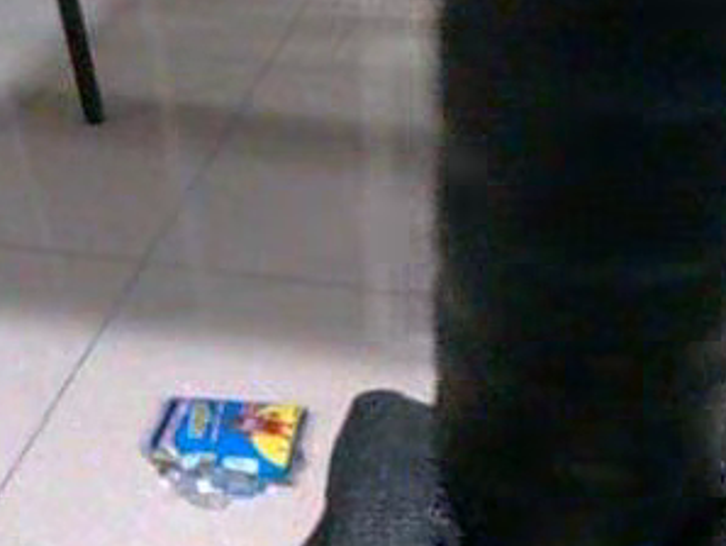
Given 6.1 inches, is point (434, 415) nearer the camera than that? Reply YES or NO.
YES
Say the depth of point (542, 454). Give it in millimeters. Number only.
66
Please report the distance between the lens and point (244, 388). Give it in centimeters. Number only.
106.5
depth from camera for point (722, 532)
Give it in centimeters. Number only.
7.2
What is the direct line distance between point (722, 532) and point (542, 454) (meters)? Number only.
0.018
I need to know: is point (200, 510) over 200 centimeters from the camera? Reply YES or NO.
NO
